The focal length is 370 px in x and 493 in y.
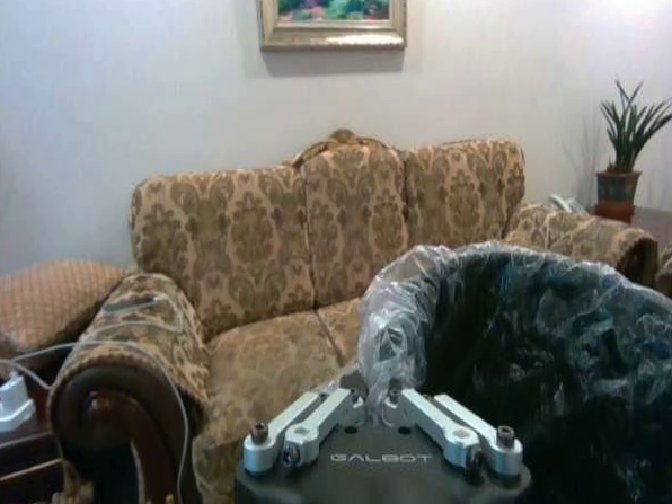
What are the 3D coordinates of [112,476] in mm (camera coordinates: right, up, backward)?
(-677, -509, -1113)

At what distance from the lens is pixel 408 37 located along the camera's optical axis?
6.803 ft

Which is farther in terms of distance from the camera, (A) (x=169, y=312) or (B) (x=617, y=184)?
(B) (x=617, y=184)

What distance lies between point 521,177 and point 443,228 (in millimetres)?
569

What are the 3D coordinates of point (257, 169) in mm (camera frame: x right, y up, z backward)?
(-364, 285, -1709)

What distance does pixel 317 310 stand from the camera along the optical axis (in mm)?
1750

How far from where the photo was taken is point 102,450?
1.060 m

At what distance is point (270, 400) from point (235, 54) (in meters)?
1.288

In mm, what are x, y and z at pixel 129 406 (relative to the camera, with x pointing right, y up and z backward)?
(-580, -325, -1034)

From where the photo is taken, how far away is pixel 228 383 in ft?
4.163

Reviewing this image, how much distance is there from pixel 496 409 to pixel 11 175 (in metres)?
2.061

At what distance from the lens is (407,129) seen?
2159 mm

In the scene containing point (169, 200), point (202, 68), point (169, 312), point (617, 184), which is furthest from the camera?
point (617, 184)

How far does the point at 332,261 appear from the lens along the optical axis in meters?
1.769

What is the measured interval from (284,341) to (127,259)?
898 mm

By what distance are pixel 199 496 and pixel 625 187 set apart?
9.378ft

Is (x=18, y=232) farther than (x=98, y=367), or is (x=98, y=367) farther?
(x=18, y=232)

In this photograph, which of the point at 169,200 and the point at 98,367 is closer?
the point at 98,367

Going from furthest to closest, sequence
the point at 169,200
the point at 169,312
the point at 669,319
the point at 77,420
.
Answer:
1. the point at 169,200
2. the point at 169,312
3. the point at 77,420
4. the point at 669,319

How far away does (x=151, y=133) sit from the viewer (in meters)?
1.764

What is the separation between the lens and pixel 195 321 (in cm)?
155.8

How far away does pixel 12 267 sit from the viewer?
1674 mm

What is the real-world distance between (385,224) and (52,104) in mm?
1531
